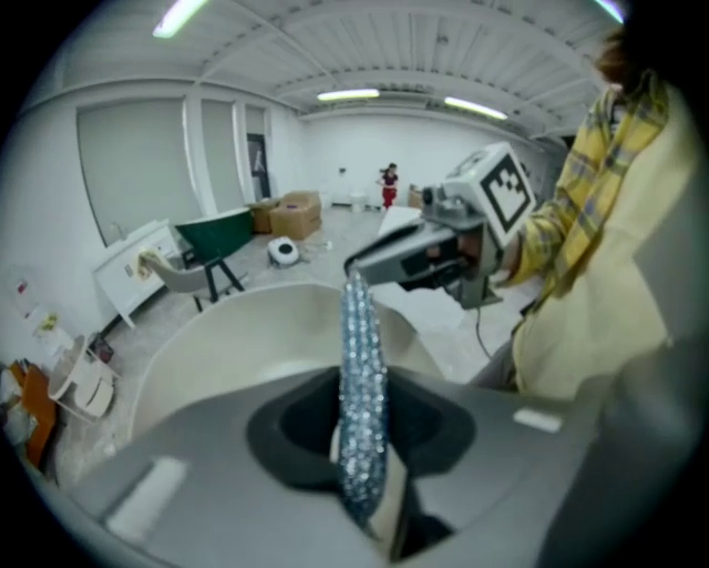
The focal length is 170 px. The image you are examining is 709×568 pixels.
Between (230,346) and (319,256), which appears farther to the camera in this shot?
(319,256)

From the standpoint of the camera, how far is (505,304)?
1415mm

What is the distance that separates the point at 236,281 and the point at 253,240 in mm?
2056

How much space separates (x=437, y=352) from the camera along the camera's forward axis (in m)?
1.053

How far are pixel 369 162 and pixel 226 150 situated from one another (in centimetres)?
330.4

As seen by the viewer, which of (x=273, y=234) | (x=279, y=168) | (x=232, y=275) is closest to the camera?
(x=232, y=275)

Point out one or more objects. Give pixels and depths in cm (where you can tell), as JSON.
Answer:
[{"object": "scrubber", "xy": [362, 377]}, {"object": "pan", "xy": [221, 348], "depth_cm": 17.7}]

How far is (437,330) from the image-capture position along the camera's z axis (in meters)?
1.205

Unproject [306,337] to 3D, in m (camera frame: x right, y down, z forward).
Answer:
(-0.072, 0.076, 0.230)

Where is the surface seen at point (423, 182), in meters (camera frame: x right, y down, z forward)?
(1.745, -2.663, 3.746)

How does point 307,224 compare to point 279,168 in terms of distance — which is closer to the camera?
point 307,224

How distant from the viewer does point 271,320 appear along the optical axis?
0.713 feet

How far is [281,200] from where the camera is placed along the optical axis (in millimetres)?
2515

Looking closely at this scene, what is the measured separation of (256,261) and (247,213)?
102.7 centimetres

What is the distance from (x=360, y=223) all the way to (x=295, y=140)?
297.3 centimetres

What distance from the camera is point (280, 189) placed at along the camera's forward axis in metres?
3.476

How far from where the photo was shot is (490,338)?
1107 millimetres

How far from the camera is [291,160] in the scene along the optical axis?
11.576ft
